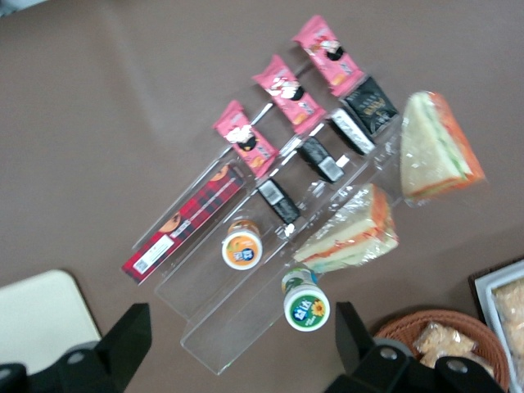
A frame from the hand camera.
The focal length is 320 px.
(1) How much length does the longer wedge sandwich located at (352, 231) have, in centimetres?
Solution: It comes to about 13.1 centimetres.
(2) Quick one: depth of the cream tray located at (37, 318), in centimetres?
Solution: The camera is 61.8 centimetres from the cream tray located at (37, 318).
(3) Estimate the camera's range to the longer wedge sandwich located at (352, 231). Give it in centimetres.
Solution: The camera is 36.6 centimetres from the longer wedge sandwich located at (352, 231).
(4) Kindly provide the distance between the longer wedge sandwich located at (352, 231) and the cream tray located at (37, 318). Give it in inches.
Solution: Around 25.2 inches.
